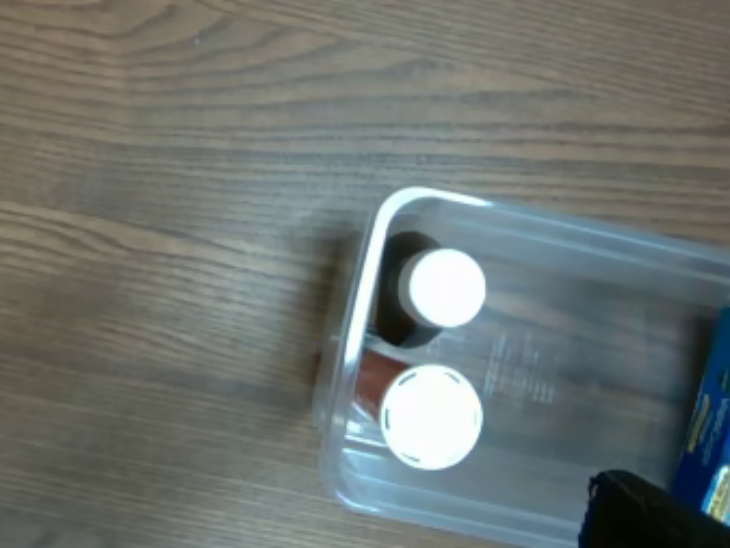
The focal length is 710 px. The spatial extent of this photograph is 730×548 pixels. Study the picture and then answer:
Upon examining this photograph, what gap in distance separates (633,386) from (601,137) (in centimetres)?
14.0

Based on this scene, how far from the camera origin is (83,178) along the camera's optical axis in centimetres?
34.8

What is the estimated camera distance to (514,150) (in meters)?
0.407

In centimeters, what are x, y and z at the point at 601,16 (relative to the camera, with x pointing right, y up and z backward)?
(13.2, 14.8, -42.2)

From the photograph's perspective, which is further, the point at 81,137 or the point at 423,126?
the point at 423,126

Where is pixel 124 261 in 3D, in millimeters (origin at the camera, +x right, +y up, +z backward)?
(-125, 7, -353)

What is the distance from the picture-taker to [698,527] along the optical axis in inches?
3.27

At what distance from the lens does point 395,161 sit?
1.280 ft

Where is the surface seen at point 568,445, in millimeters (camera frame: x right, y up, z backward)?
(108, -93, -409)

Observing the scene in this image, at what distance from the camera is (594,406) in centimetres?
41.3

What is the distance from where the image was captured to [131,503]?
0.351 m

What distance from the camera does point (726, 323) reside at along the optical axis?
410 millimetres

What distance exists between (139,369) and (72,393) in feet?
0.119

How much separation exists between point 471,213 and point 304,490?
170 millimetres

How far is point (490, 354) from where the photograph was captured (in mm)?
400

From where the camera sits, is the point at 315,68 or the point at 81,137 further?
the point at 315,68

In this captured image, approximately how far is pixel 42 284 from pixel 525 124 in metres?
0.277

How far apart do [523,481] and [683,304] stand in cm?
13.5

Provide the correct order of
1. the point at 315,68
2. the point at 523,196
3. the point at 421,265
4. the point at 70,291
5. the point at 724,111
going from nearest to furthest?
the point at 421,265 < the point at 70,291 < the point at 315,68 < the point at 523,196 < the point at 724,111

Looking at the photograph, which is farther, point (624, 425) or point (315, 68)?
point (624, 425)

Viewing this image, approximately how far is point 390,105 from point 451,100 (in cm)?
3.5

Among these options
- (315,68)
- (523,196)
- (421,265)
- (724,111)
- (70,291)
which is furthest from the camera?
(724,111)

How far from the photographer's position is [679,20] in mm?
434
